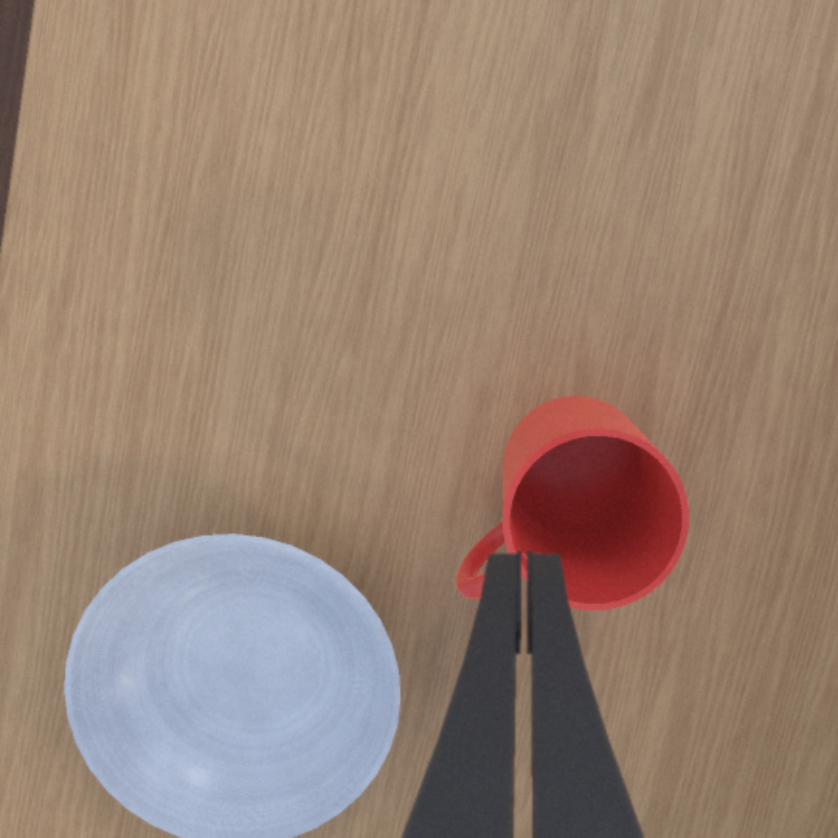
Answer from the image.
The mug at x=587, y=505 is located 31.1 cm from the end effector's fingertips.
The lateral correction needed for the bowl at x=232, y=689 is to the left.
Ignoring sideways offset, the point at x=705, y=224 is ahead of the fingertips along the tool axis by 32.0 cm.
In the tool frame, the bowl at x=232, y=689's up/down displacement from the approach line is 25.3 cm down.
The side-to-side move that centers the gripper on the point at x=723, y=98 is 10.4 cm to the right.
